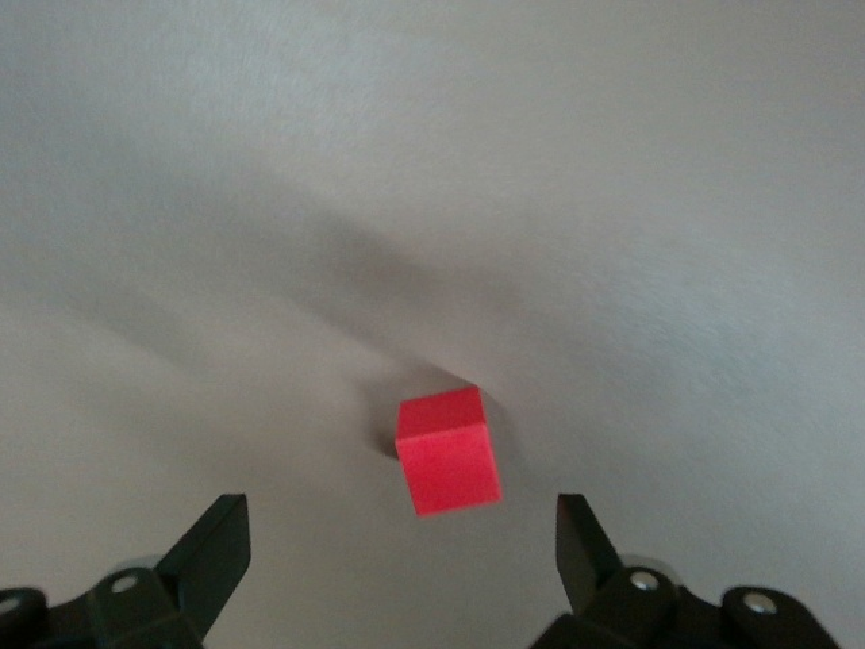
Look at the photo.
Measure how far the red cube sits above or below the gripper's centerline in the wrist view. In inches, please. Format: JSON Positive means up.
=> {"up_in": 1.0}
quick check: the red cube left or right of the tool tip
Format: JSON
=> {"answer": "right"}
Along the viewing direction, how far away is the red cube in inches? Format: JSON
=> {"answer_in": 7.1}
